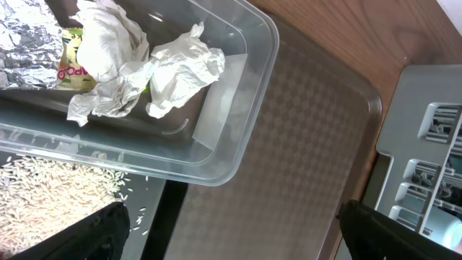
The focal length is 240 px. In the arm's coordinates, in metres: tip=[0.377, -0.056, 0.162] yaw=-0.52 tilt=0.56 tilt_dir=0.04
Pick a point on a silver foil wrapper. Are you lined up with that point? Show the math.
Silver foil wrapper: pixel (31, 31)
Where the gripper would land: (172, 156)
Error right in the picture ~ -0.088 m
Error up in the picture ~ 0.090 m
Picture right, in the arm's axes = (cos(yaw), sin(yaw)) = (cos(-0.52), sin(-0.52)) = (0.868, -0.497)
Picture up, in the arm's axes = (-sin(yaw), cos(yaw)) = (0.497, 0.868)
Move = error right * picture right + error up * picture up = -0.088 * (0.868, -0.497) + 0.090 * (0.497, 0.868) = (-0.032, 0.122) m
Goal = tip + move = (0.377, -0.056) + (-0.032, 0.122) = (0.345, 0.066) m
Distance to move = sqrt((-0.032)**2 + 0.122**2) = 0.126 m
Lined up (within 0.02 m)? 0.126 >= 0.02, so no
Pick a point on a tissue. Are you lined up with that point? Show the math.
Tissue: pixel (188, 63)
Where the gripper would land: (172, 156)
Error right in the picture ~ 0.018 m
Error up in the picture ~ 0.070 m
Picture right, in the arm's axes = (cos(yaw), sin(yaw)) = (cos(-0.52), sin(-0.52)) = (0.868, -0.497)
Picture up, in the arm's axes = (-sin(yaw), cos(yaw)) = (0.497, 0.868)
Move = error right * picture right + error up * picture up = 0.018 * (0.868, -0.497) + 0.070 * (0.497, 0.868) = (0.050, 0.052) m
Goal = tip + move = (0.377, -0.056) + (0.050, 0.052) = (0.427, -0.004) m
Distance to move = sqrt(0.050**2 + 0.052**2) = 0.072 m
Lined up (within 0.02 m)? 0.072 >= 0.02, so no
